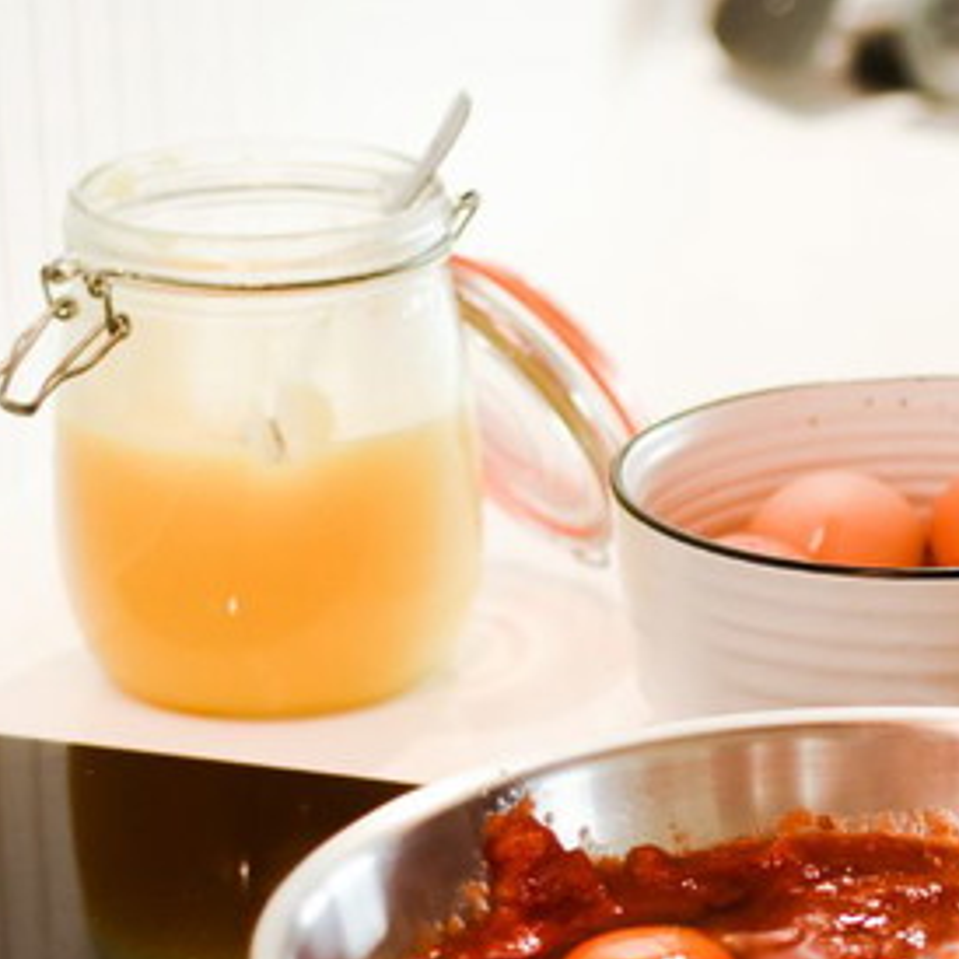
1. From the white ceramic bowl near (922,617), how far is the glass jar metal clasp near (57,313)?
0.24 meters.
